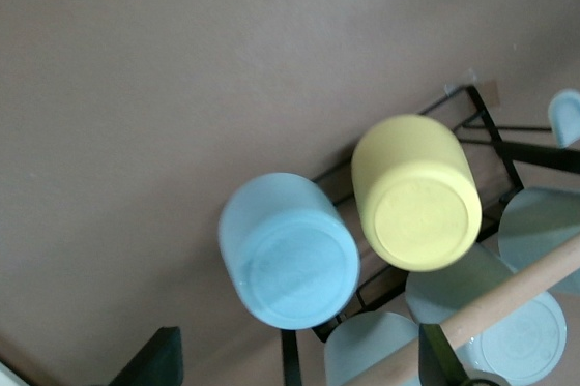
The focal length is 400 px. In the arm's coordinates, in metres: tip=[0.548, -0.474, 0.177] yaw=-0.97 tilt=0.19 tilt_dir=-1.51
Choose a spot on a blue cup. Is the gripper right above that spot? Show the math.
Blue cup: at (288, 251)
Where the gripper would land: (297, 305)
Gap right in the picture: about -0.003 m
Gap up in the picture: about 0.026 m
Picture right, in the arm's axes = (cos(yaw), sin(yaw)) = (cos(-0.97), sin(-0.97)) = (0.565, -0.825)
Picture up, in the arm's axes = (-sin(yaw), cos(yaw)) = (0.825, 0.565)
Move = gap right * picture right + gap up * picture up = -0.003 * (0.565, -0.825) + 0.026 * (0.825, 0.565) = (0.020, 0.017) m
New position = tip + move = (0.548, -0.474) + (0.020, 0.017) = (0.568, -0.457) m
Length of the move = sqrt(0.020^2 + 0.017^2) = 0.026 m
Lined up (within 0.02 m)? 0.026 >= 0.02, so no
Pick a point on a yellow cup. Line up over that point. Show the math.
Yellow cup: at (417, 193)
Where the gripper would land: (297, 305)
Gap right in the picture: about 0.059 m
Gap up in the picture: about 0.051 m
Picture right, in the arm's axes = (cos(yaw), sin(yaw)) = (cos(-0.97), sin(-0.97)) = (0.565, -0.825)
Picture up, in the arm's axes = (-sin(yaw), cos(yaw)) = (0.825, 0.565)
Move = gap right * picture right + gap up * picture up = 0.059 * (0.565, -0.825) + 0.051 * (0.825, 0.565) = (0.075, -0.020) m
New position = tip + move = (0.548, -0.474) + (0.075, -0.020) = (0.623, -0.494) m
Length of the move = sqrt(0.075^2 + (-0.020)^2) = 0.078 m
Lined up to begin with (within 0.02 m)? 0.078 >= 0.02, so no
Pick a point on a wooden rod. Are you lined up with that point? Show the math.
Wooden rod: at (490, 306)
Where the gripper would land: (297, 305)
Gap right in the picture: about 0.088 m
Gap up in the picture: about -0.001 m
Picture right, in the arm's axes = (cos(yaw), sin(yaw)) = (cos(-0.97), sin(-0.97)) = (0.565, -0.825)
Picture up, in the arm's axes = (-sin(yaw), cos(yaw)) = (0.825, 0.565)
Move = gap right * picture right + gap up * picture up = 0.088 * (0.565, -0.825) + (-0.001) * (0.825, 0.565) = (0.049, -0.073) m
New position = tip + move = (0.548, -0.474) + (0.049, -0.073) = (0.597, -0.547) m
Length of the move = sqrt(0.049^2 + (-0.073)^2) = 0.088 m
Lined up (within 0.02 m)? 0.088 >= 0.02, so no
